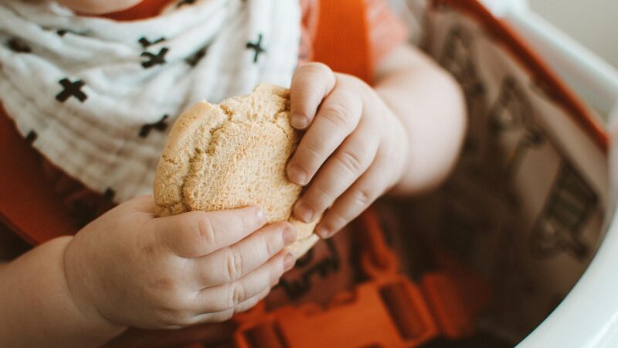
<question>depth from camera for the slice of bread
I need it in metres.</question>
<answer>About 0.288 m.</answer>
